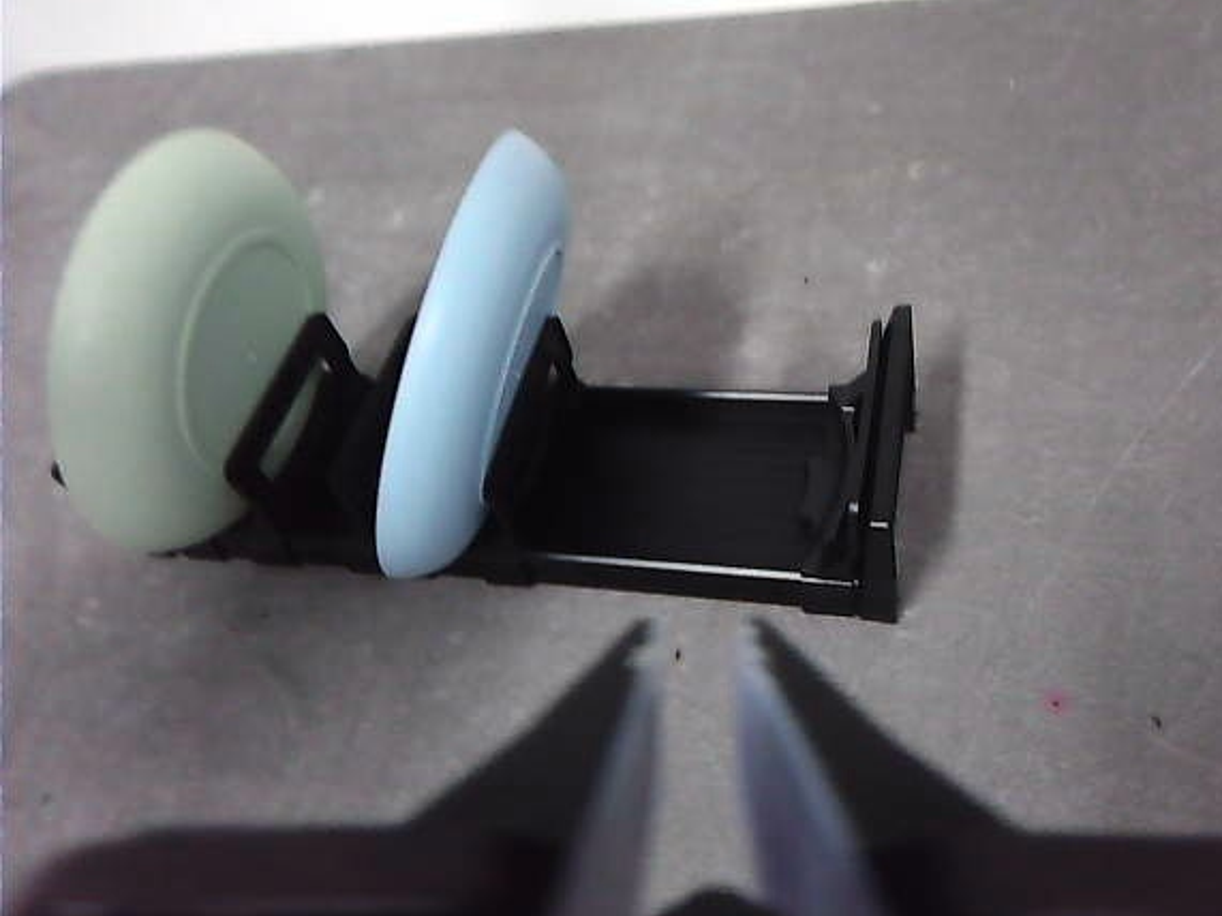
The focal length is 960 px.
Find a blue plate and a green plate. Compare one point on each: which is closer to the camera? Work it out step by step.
Blue plate: pixel (474, 356), depth: about 33.9 cm
Green plate: pixel (182, 332), depth: about 39.4 cm
Compare the depths: 33.9 < 39.4
Closer: blue plate
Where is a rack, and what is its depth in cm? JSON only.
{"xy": [685, 484], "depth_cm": 48.0}
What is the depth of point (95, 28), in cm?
85.4
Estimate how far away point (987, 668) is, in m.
0.403
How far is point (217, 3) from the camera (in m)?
0.815
